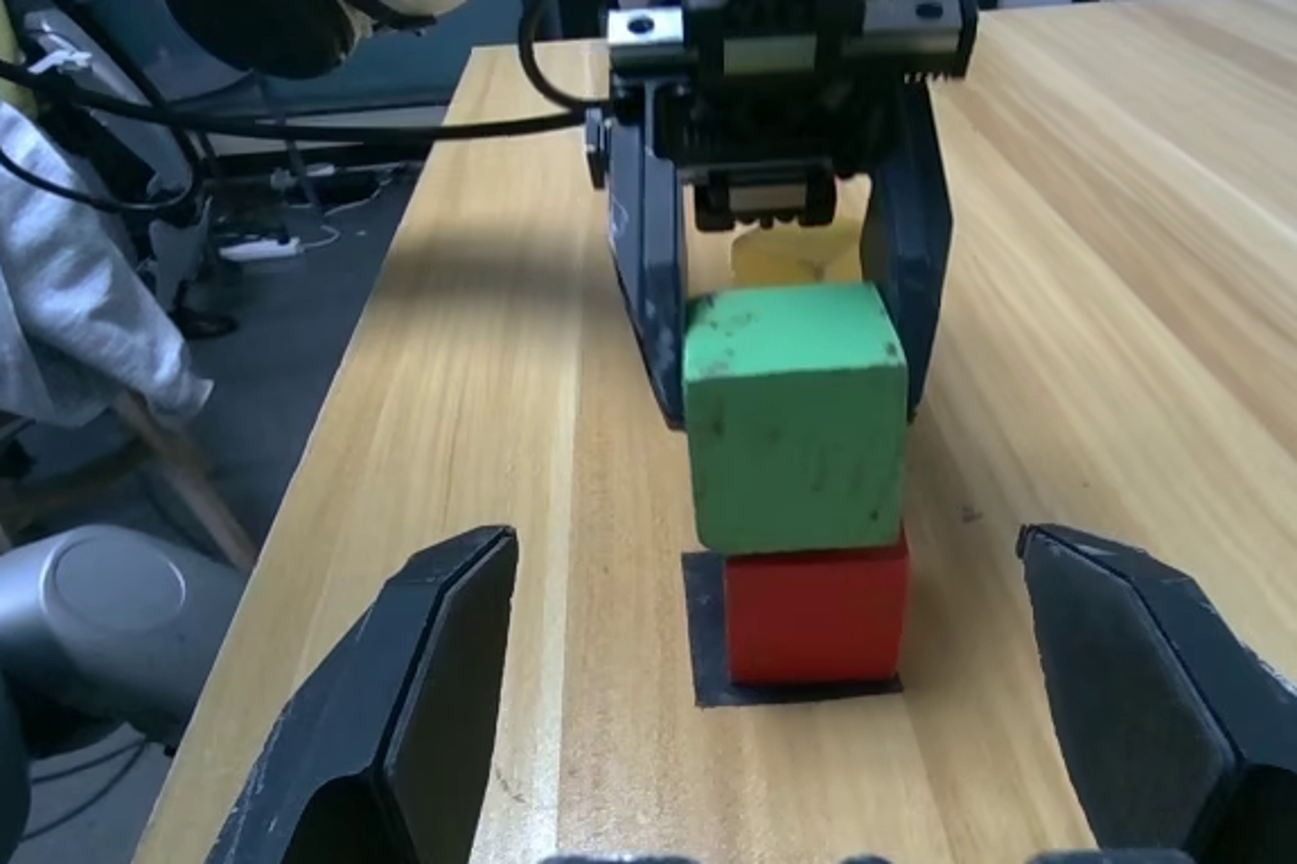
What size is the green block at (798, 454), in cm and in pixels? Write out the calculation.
Real size: about 5.4 cm
Edges: (789, 286), (804, 550)
Apparent size = sqrt((804 - 789)^2 + (550 - 286)^2) = 264 px
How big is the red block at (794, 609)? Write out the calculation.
Real size: about 3.9 cm
Edges: (728, 612), (906, 604)
Apparent size = sqrt((906 - 728)^2 + (612 - 604)^2) = 178 px
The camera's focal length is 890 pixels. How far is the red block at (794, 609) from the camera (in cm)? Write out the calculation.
Depth = focal length * real size / apparent size = 890 * 3.9 / 178 = 19.5 cm
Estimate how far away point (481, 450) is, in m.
0.284
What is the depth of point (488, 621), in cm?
10.9
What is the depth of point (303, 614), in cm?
23.2
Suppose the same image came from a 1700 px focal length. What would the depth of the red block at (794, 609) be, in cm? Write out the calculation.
Depth = focal length * real size / apparent size = 1700 * 3.9 / 178 = 37.2 cm
